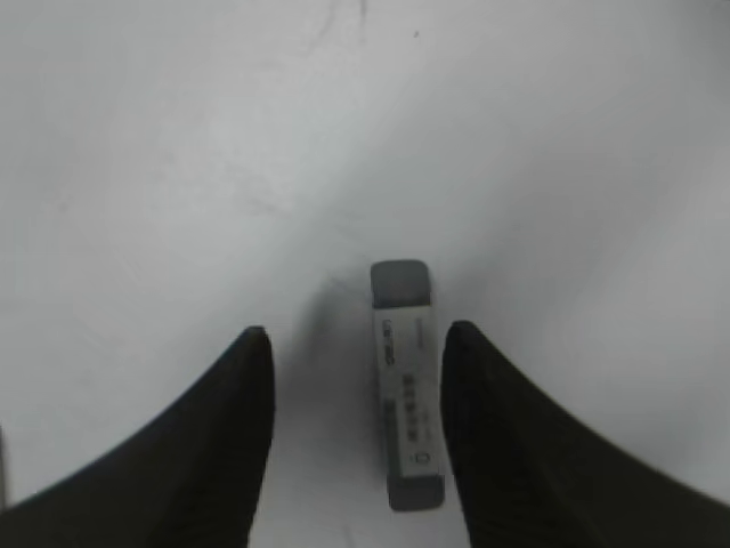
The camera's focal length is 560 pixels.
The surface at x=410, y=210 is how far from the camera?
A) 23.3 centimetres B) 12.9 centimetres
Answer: B) 12.9 centimetres
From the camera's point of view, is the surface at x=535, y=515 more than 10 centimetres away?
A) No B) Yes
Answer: A) No
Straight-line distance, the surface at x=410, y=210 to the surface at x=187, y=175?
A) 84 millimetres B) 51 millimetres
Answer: B) 51 millimetres
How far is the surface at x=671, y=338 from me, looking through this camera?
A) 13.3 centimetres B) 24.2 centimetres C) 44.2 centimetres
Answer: A) 13.3 centimetres
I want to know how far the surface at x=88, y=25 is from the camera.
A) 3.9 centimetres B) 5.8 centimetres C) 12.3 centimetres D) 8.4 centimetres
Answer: C) 12.3 centimetres
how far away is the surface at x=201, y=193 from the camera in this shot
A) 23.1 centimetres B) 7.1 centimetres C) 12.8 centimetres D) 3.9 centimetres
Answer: C) 12.8 centimetres
